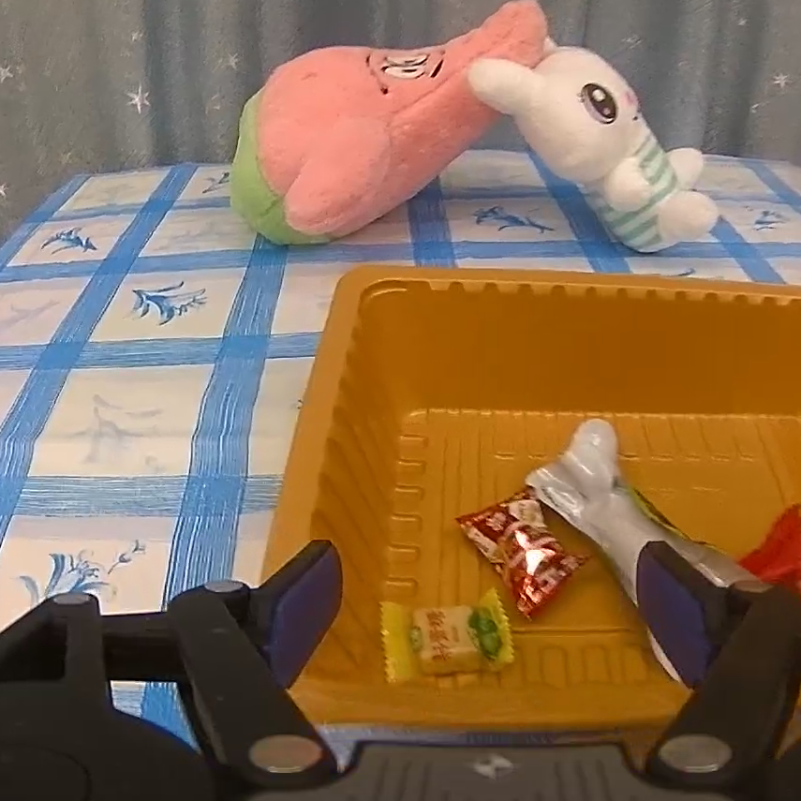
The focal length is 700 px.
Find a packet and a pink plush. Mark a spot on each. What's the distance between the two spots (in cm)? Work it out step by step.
Packet: pixel (423, 639), depth ≈ 23.0 cm
Pink plush: pixel (350, 131), depth ≈ 40.7 cm
Offset across the image ≈ 25.3 cm
Depth offset = 40.7 - 23.0 = 17.7 cm
Straight-line distance = sqrt(offset across the image^2 + depth offset^2) = sqrt(25.3^2 + 17.7^2) = 30.9 cm
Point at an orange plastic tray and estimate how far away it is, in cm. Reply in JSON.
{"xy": [746, 402], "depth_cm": 34.2}
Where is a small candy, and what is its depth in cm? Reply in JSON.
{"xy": [511, 533], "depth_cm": 26.7}
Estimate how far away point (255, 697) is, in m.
0.07
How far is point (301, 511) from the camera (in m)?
0.21
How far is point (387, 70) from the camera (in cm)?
44.3
